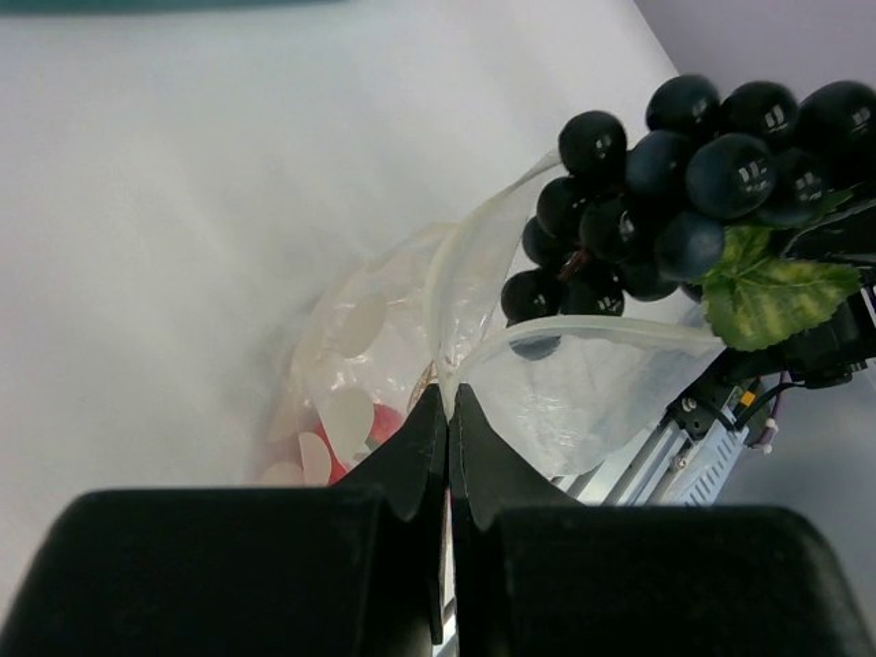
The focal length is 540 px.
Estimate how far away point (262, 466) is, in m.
0.291
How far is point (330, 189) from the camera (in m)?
0.359
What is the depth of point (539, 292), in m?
0.160
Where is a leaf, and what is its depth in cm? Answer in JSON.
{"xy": [761, 301], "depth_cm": 14.8}
